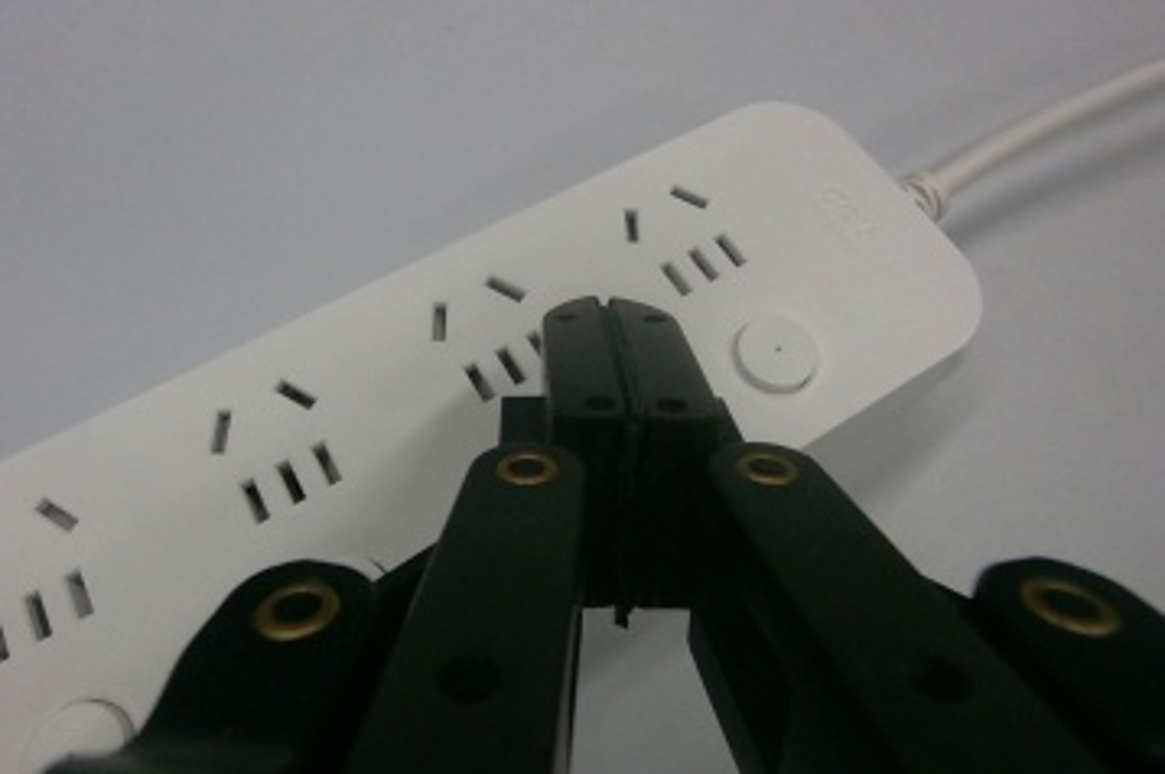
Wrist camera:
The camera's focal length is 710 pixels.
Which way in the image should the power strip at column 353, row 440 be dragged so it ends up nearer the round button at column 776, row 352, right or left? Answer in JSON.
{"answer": "right"}
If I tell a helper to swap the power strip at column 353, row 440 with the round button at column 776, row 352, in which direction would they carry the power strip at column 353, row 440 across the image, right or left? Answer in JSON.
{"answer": "right"}
